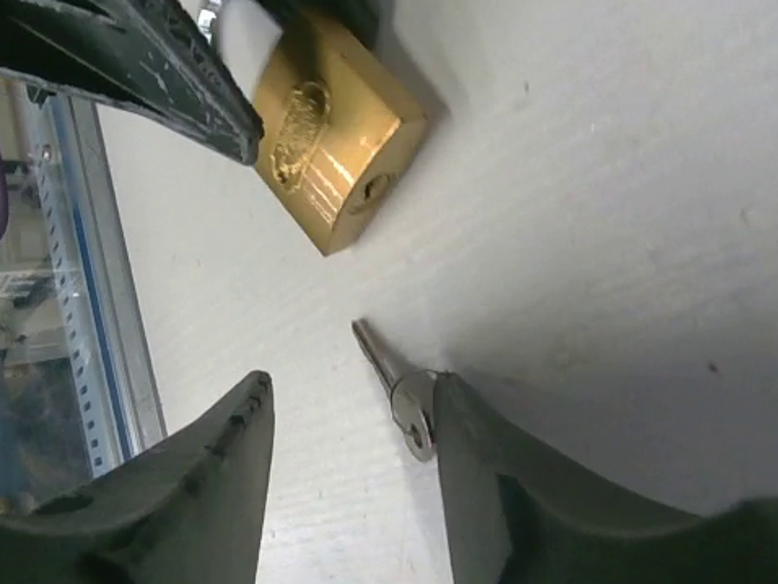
fingertip advance needed to reach the padlock (inches)	1.6
the padlock left/right from fingers (inches; count right as positive)	-0.1
